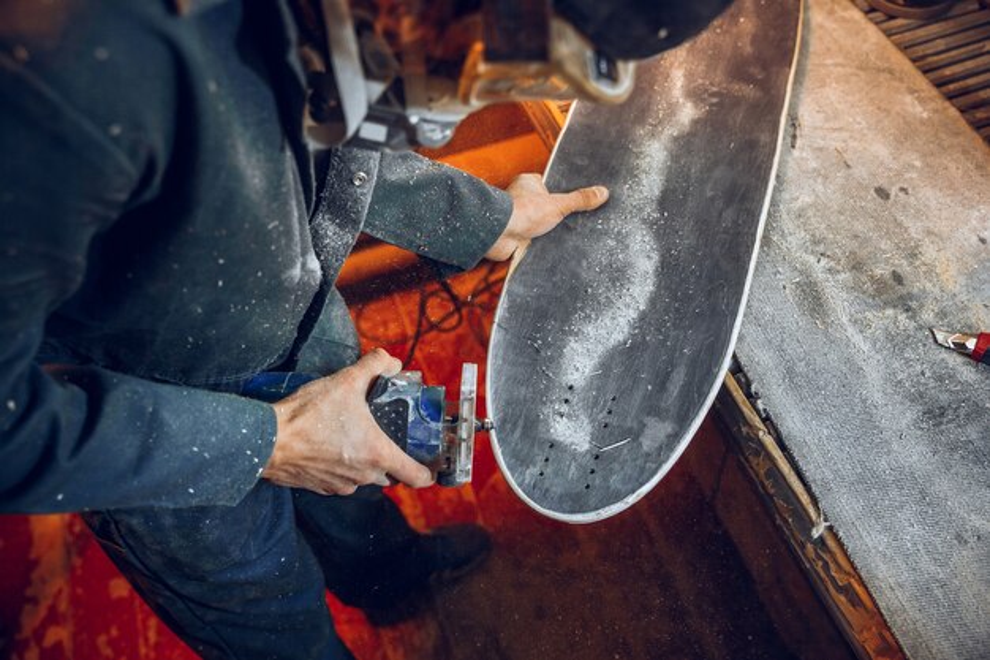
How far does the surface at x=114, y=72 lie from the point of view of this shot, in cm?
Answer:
44.4cm.
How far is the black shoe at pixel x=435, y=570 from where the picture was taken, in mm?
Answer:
1158mm.
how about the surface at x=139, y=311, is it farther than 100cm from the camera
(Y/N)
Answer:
N.
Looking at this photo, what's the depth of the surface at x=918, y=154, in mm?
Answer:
1081mm.
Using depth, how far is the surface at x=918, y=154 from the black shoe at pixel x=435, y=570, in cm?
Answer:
98.4cm.
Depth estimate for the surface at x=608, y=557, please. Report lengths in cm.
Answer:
119.7cm.
